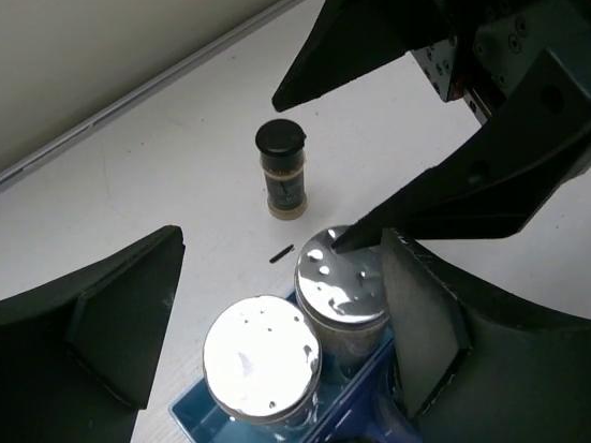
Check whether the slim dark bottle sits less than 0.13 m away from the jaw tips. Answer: nope
